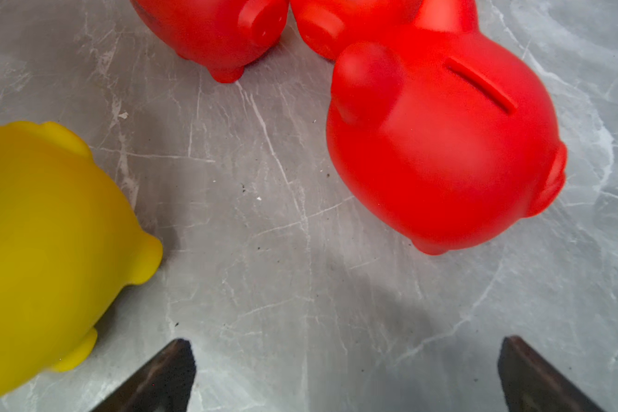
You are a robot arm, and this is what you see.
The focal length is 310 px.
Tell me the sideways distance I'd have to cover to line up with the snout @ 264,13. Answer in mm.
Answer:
left by 56 millimetres
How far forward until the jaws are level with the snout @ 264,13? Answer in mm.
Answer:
approximately 169 millimetres
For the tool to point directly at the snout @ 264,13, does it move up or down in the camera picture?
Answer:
up
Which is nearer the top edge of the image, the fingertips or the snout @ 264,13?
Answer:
the snout @ 264,13
